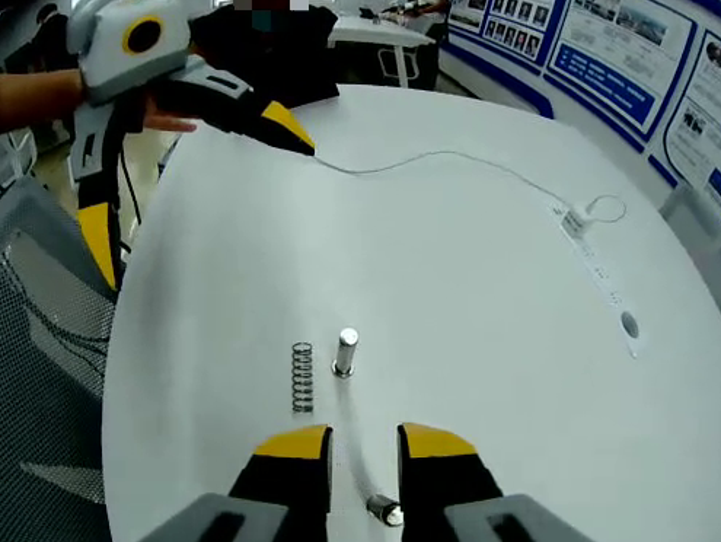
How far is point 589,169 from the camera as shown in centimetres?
57.8

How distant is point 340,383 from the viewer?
221mm

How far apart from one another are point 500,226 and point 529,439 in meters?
0.258

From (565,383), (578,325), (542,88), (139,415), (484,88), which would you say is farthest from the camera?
(484,88)

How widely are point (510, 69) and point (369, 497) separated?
3.442 metres

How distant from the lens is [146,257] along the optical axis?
272mm

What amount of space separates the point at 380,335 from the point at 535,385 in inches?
5.94

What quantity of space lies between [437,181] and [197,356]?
36.1 centimetres

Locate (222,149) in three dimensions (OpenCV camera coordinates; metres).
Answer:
(-0.211, -0.187, 0.411)

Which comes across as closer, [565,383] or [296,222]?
[565,383]

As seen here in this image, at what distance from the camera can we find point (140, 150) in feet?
6.098

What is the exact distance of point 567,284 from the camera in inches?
12.46

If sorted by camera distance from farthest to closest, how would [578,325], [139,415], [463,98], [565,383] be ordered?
[463,98], [578,325], [565,383], [139,415]

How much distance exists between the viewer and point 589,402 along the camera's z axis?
8.72 inches

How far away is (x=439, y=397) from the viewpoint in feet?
0.726

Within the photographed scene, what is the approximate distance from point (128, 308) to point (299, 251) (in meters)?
0.183

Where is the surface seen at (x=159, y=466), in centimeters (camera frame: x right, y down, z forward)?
(-14.9, 14.2, 15.5)

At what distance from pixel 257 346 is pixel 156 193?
274 millimetres

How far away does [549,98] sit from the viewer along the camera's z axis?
78.27 inches

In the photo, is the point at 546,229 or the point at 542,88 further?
the point at 542,88

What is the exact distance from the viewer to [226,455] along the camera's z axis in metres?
0.174

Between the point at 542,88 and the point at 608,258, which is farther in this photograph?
the point at 542,88

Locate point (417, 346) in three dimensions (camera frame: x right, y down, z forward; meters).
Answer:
(0.047, 0.062, 0.248)
